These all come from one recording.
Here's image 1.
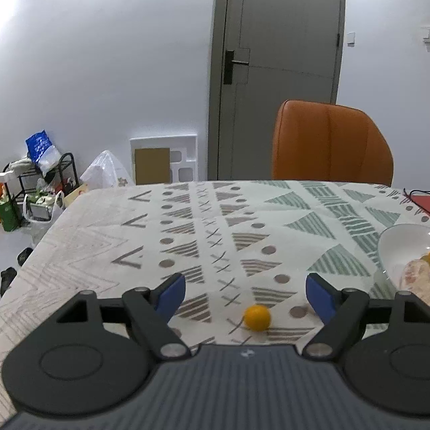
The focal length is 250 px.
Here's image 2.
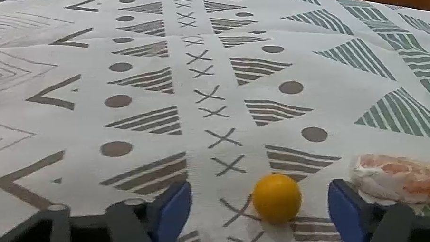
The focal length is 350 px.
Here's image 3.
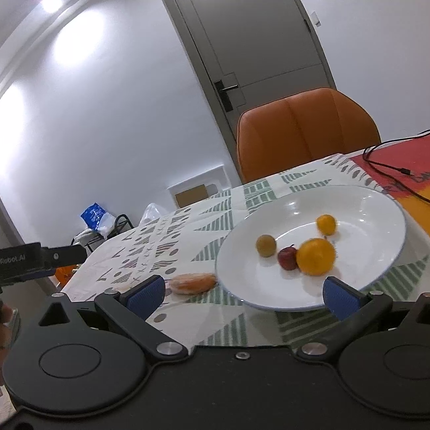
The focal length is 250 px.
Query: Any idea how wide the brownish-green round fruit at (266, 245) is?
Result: Around 25 mm, I'd say.
